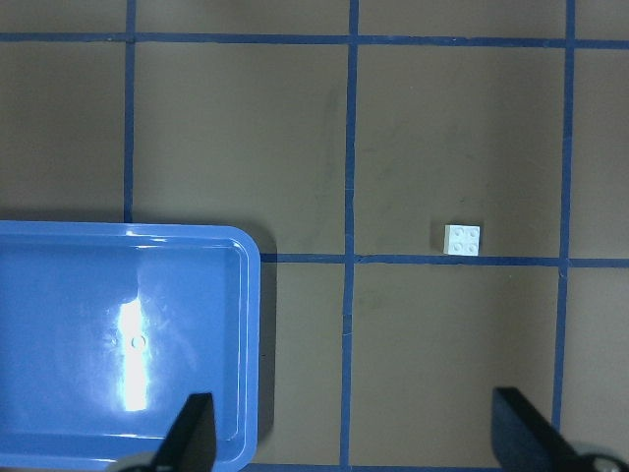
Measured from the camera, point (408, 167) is 50 centimeters away.
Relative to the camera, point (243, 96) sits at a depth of 50 centimeters.
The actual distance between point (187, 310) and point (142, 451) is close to 16 centimeters.
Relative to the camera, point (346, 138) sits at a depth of 50 centimeters.
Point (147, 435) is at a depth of 51 centimeters.
